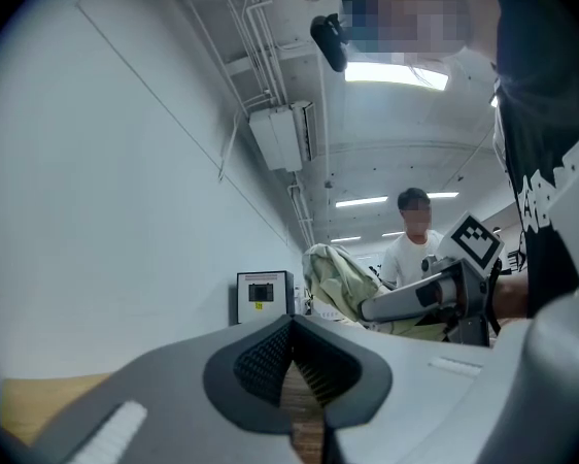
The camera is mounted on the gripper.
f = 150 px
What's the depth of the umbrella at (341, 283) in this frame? Looks like 0.21m.
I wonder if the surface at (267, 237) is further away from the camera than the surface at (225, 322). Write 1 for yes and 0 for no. 1
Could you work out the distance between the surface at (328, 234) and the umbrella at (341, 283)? Straight line: 6.12m.
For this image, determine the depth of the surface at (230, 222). About 1.41m.
